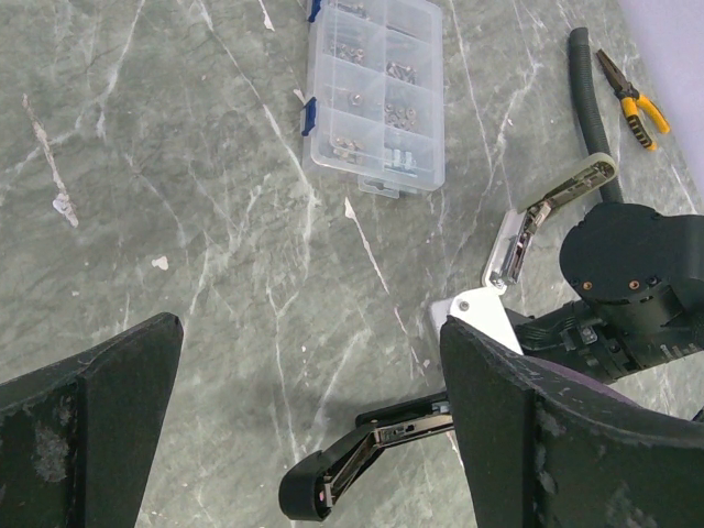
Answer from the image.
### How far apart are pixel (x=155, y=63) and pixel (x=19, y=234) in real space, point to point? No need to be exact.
178 millimeters

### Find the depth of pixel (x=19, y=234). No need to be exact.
321 millimeters

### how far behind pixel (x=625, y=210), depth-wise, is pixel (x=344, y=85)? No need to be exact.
164 millimeters

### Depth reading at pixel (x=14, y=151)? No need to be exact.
328 millimeters

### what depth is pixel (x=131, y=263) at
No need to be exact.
353 millimeters

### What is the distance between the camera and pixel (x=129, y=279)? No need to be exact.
350 millimeters

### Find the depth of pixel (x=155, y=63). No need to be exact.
390 millimeters

